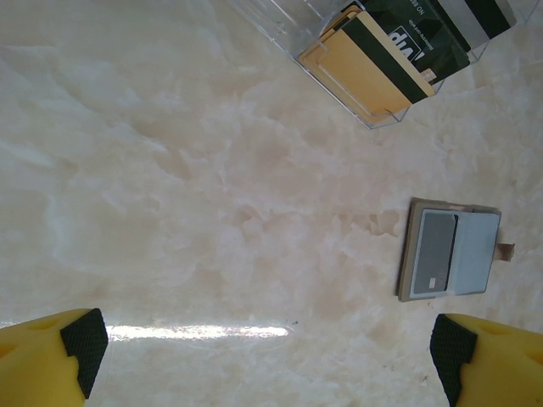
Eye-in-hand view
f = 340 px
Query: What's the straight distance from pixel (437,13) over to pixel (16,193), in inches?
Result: 11.2
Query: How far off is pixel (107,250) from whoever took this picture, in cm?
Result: 21.6
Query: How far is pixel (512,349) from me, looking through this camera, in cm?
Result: 6.8
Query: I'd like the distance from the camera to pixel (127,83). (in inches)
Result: 8.2
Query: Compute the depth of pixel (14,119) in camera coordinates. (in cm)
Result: 18.5
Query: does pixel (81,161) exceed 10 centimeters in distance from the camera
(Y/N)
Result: Y.
